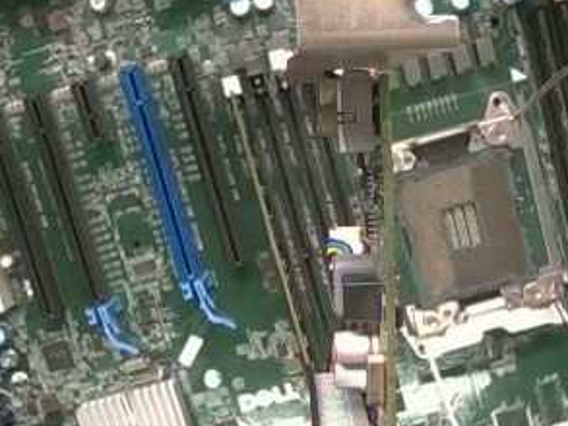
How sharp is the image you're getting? It's rather soft, with the fine details blurred.
If you stretched a string from the surface at (547, 423) straight to the CPU socket seen at (462, 221), how long would it be in centimeters? Digits only. 10.0
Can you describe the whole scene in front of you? I'm looking down at a green computer motherboard with a CPU socket on the right and several long expansion slots on the left, one of them bright blue. A circuit board seen edge-on, with a metal bracket at its top, stands up across the middle. Part of a pale finned heatsink shows at the bottom left.
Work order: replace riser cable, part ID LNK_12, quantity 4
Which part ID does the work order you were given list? LNK_12
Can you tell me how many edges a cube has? Twelve edges
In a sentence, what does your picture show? It shows a close view of a green Dell computer motherboard with expansion slots, a processor socket and a circuit board standing edge-on above it.
Could you estimate how far the surface at (121, 49) is from the camera in centimeters? Digits only. 31.7
Measure the surface at (119, 208) to the surface at (152, 74), straight line. (in centimeters) Digits only. 5.7
